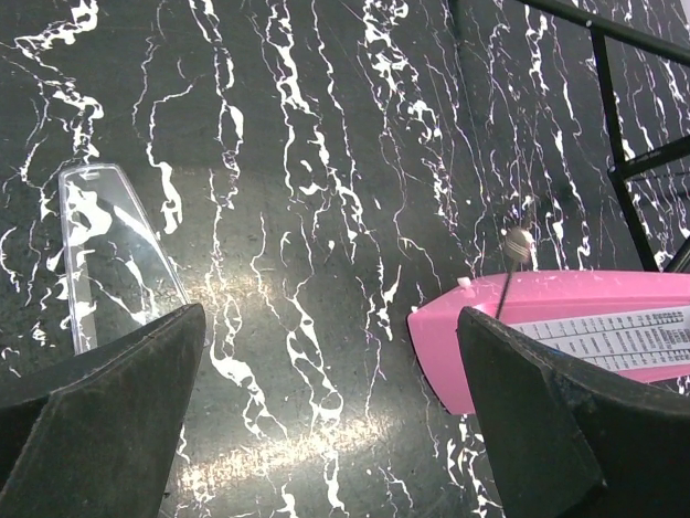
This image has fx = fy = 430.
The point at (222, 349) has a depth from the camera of 29.7 cm.
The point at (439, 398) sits 35.8 cm from the camera.
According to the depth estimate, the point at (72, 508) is 7.5 cm from the camera.
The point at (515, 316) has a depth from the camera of 29.6 cm.
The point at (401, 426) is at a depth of 34.2 cm.
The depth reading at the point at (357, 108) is 39.0 cm.
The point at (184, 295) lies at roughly 29.4 cm from the camera.
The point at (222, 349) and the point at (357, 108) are 23.8 cm apart.
